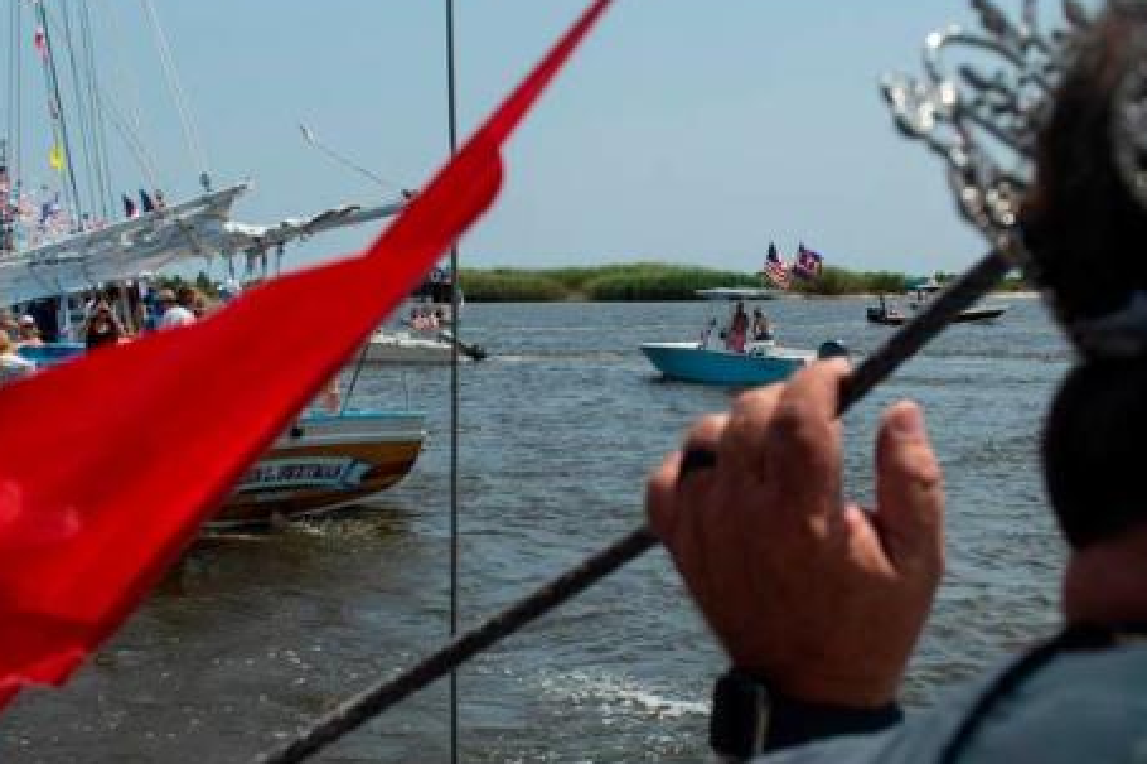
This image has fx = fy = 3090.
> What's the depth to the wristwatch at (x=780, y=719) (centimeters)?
88.9
